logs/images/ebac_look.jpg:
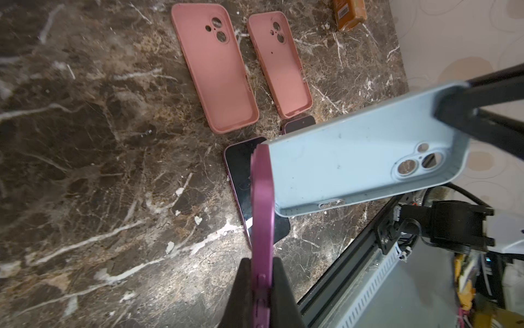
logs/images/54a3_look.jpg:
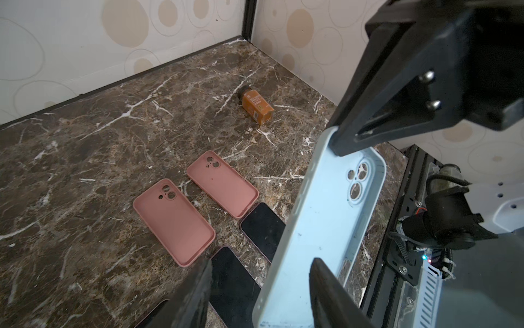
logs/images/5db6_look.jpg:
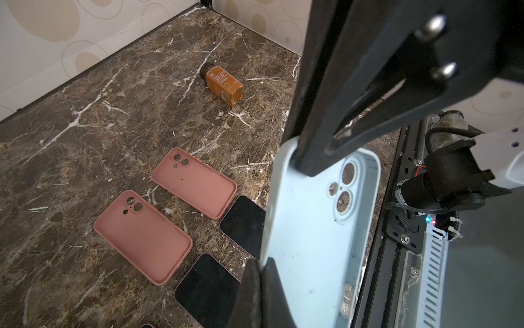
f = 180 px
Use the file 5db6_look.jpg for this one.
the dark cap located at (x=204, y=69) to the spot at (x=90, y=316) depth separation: 169 millimetres
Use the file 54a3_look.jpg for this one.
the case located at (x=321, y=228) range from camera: 146 millimetres
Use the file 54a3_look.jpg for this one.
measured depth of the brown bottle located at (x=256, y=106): 470 millimetres
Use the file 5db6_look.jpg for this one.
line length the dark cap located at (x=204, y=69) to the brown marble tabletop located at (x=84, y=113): 263 millimetres
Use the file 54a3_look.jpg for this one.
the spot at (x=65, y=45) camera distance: 385 millimetres
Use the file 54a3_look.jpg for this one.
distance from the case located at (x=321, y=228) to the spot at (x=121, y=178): 378 millimetres
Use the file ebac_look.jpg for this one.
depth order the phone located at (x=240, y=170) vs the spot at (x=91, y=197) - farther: The phone located at (x=240, y=170)
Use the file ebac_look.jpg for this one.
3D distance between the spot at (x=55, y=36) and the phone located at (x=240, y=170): 216 millimetres
